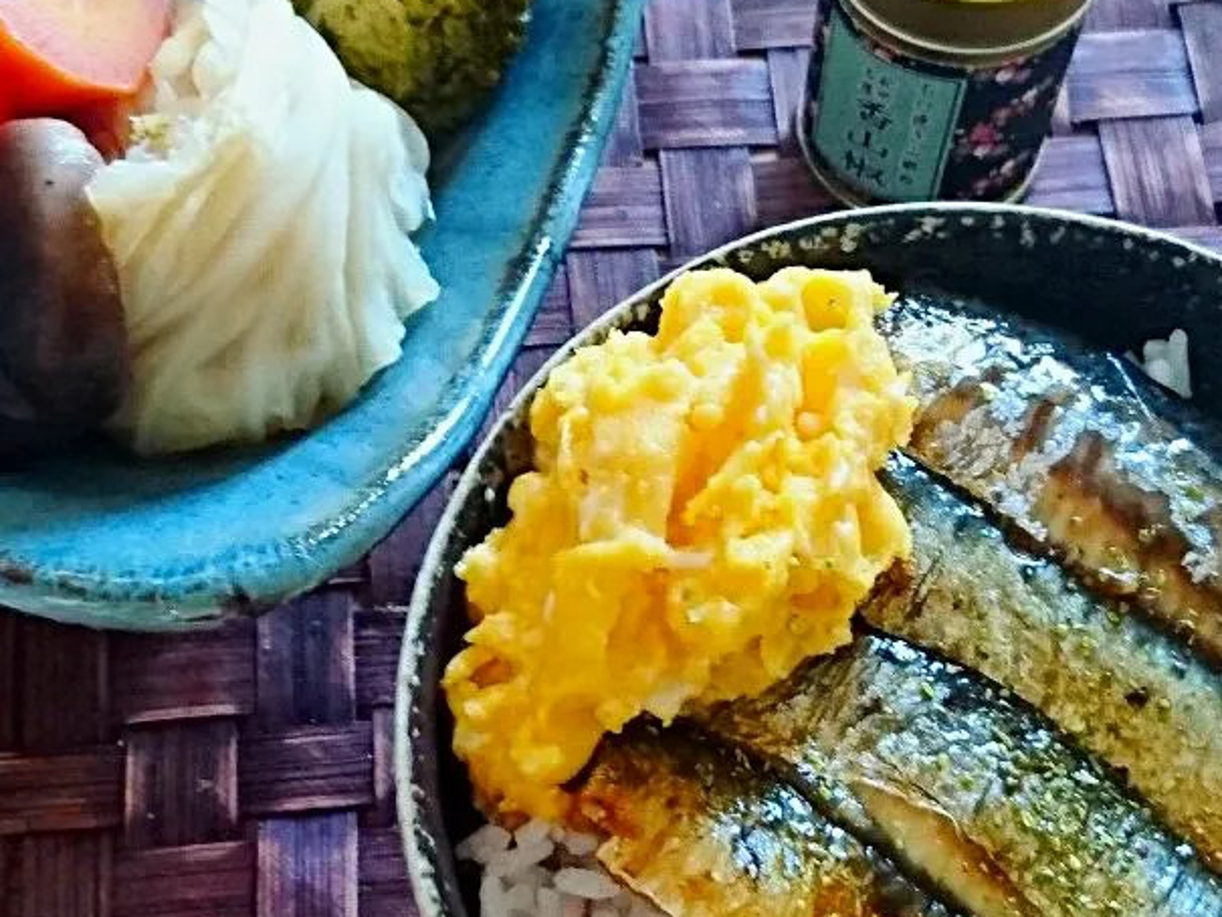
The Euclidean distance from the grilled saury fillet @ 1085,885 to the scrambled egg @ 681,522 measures 6.8cm.
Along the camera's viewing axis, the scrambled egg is 37.3cm out.
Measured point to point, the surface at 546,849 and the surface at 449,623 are 3.1cm apart.
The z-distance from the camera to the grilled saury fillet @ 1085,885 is 36.7cm.
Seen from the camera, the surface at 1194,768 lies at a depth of 37.8cm.
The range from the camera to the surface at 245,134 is 40.0cm.
